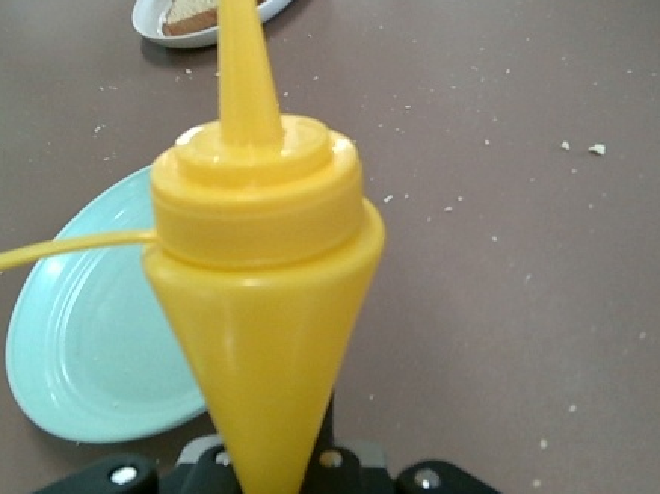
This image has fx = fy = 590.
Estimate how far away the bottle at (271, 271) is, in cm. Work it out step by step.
True span ≈ 3.6 cm
Endpoints: (157, 239), (363, 298)
Span in pixels = √((363 - 157)² + (298 - 239)²) = 214 px
Depth = focal length × true span / span in pixels = 590 × 3.6 / 214 = 9.9 cm
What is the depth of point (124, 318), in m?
0.355
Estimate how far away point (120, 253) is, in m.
0.395
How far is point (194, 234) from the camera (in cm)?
9.2
